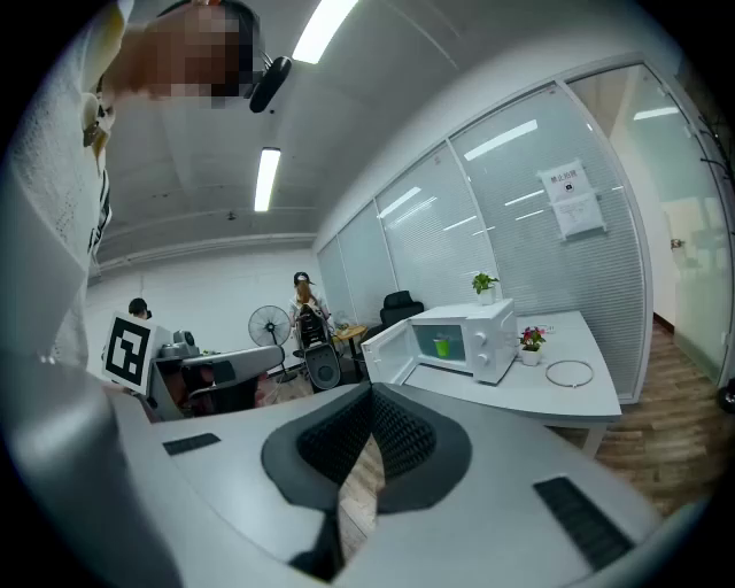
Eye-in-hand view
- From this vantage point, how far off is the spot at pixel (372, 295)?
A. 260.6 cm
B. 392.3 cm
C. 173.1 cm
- A. 260.6 cm
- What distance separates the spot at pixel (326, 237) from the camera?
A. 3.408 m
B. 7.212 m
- A. 3.408 m
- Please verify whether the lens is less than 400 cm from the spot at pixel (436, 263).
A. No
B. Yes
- B. Yes
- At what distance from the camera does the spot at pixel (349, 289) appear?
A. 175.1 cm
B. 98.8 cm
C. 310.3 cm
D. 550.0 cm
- C. 310.3 cm
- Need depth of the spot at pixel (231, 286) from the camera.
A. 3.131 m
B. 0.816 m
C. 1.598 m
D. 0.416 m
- A. 3.131 m
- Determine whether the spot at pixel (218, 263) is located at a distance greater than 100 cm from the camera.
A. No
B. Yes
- B. Yes
